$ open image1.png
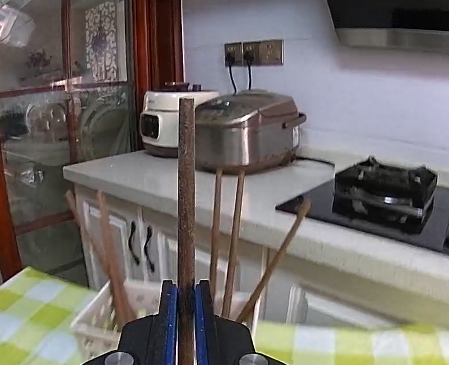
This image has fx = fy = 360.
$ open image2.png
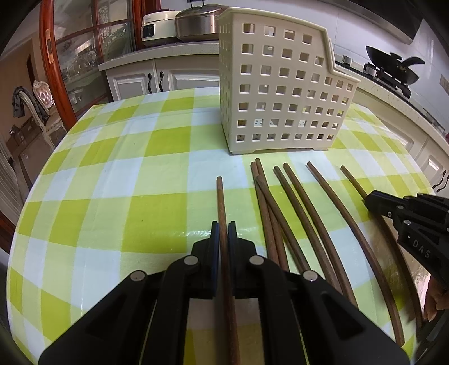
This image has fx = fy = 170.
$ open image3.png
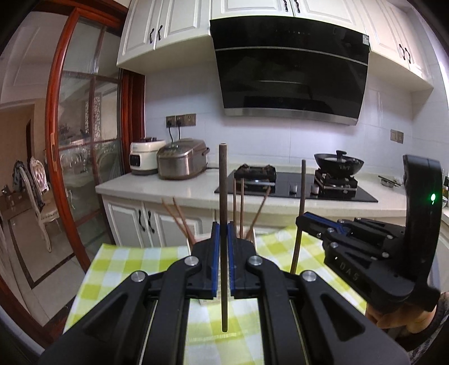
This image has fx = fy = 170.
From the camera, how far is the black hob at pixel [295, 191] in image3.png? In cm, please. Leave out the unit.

70.1

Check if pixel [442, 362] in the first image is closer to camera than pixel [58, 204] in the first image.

yes

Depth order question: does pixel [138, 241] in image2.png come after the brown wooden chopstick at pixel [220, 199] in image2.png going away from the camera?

no

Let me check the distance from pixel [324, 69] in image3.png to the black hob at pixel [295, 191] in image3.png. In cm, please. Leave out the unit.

70.7

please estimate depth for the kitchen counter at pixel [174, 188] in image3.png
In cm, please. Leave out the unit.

81.7

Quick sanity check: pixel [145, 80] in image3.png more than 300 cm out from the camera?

no

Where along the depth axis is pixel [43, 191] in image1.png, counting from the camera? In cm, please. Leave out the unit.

122.5

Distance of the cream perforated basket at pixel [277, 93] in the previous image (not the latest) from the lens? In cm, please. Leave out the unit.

13.6

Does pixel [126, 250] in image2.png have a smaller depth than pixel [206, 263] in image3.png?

no

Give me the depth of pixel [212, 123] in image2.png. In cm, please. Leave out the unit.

23.4

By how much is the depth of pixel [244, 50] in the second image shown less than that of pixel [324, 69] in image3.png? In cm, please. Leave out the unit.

57.4

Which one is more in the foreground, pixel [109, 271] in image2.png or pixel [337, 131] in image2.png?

pixel [109, 271] in image2.png

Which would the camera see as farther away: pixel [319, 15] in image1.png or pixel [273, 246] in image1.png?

pixel [319, 15] in image1.png

